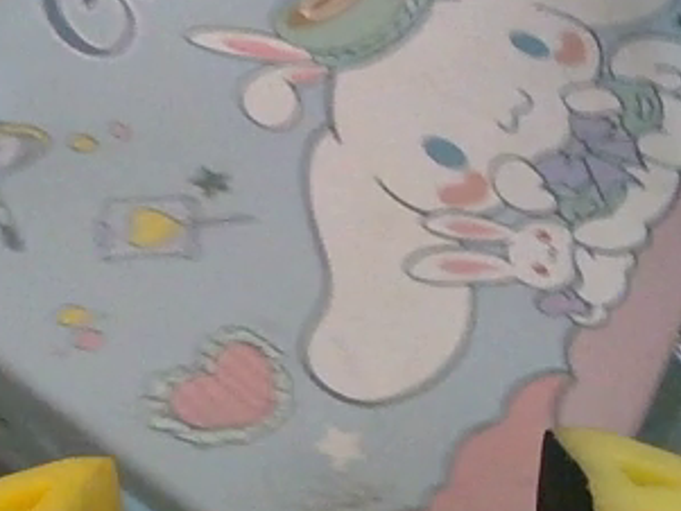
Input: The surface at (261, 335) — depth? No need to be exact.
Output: It's roughly 13 cm from the lens.
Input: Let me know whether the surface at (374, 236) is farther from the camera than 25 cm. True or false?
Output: false
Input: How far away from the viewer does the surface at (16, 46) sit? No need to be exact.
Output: Around 15 cm.
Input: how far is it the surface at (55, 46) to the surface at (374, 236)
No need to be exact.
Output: Around 6 cm.
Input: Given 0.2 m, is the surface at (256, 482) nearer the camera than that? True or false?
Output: true
